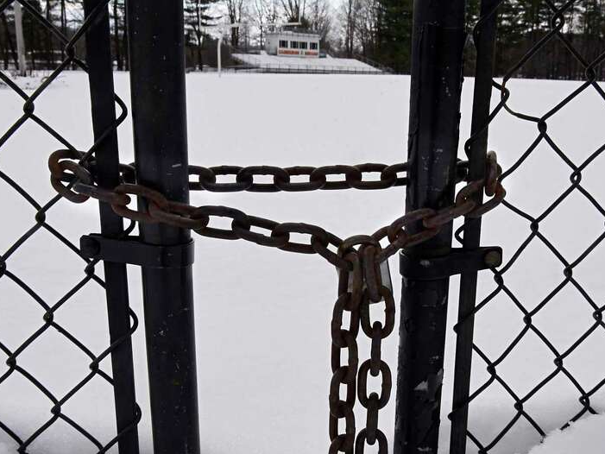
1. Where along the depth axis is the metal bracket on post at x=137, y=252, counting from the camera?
67.6 centimeters
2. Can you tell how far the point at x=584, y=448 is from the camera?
70.5 centimeters
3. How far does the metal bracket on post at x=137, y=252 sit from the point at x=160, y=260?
2.2 centimeters
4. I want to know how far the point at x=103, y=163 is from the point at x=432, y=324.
32.1 centimeters
